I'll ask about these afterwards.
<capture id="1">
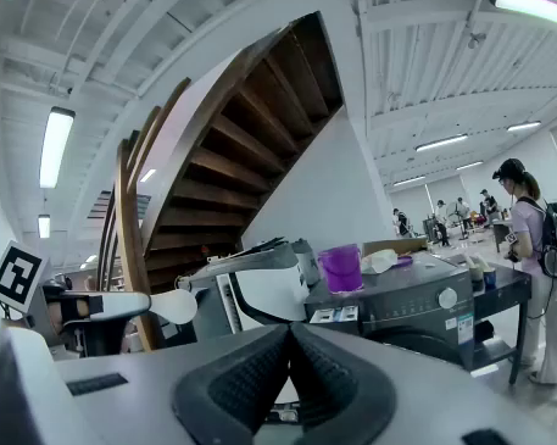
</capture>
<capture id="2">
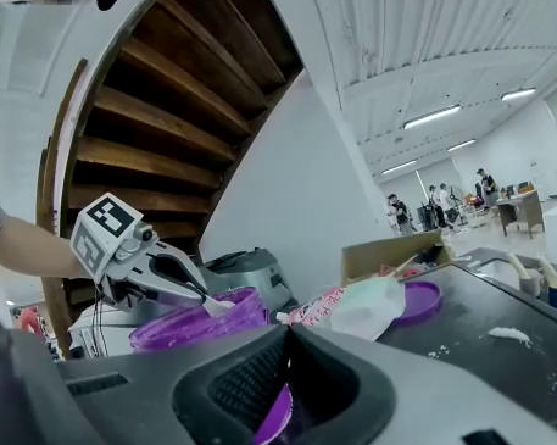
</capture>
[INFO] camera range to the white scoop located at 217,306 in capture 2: 0.8 feet
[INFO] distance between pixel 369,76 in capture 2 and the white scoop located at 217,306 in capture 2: 9.1 feet
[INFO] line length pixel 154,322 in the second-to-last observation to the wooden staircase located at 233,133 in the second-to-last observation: 5.3 feet
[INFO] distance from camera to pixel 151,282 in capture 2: 0.7 feet
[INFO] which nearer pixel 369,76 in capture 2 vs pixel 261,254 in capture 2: pixel 261,254 in capture 2
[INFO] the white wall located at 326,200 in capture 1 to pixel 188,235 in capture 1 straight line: 5.0 feet
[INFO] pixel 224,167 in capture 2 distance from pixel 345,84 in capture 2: 5.9 feet
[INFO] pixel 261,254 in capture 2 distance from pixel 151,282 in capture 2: 3.5 feet
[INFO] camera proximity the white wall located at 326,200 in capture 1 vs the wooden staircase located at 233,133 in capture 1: the wooden staircase
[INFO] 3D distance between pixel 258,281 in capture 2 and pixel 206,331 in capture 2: 3.2 feet
